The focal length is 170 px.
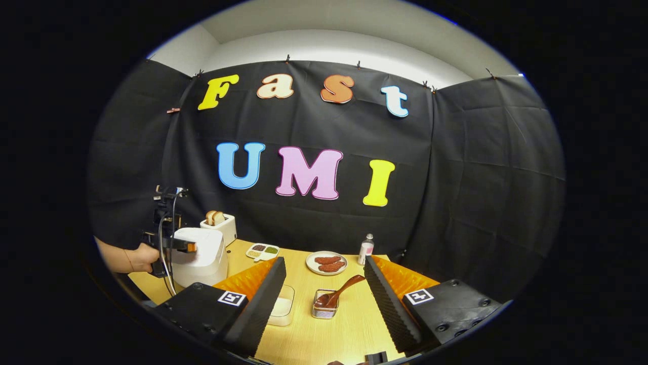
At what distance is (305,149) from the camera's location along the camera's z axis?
881 mm

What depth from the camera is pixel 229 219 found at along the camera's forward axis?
782 millimetres

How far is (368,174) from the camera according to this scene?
90.4 centimetres

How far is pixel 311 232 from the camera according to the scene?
0.931 m

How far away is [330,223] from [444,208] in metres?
0.698

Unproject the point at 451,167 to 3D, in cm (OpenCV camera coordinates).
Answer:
(76.1, -12.6, 75.2)

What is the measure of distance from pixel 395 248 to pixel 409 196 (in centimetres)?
40.8

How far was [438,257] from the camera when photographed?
0.689 meters

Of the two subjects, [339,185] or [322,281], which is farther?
[339,185]

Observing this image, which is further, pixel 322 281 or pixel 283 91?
pixel 283 91

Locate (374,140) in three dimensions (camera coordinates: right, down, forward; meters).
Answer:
(0.292, -0.305, 0.888)

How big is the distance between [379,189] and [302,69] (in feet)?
3.385

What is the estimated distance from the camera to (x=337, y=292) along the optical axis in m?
0.384

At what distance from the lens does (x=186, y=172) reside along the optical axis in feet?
2.578

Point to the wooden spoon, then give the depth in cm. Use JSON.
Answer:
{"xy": [333, 297], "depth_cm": 37.4}

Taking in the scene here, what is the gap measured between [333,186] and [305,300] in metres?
0.664

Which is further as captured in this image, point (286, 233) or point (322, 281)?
point (286, 233)

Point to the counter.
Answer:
(349, 324)

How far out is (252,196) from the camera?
900 millimetres
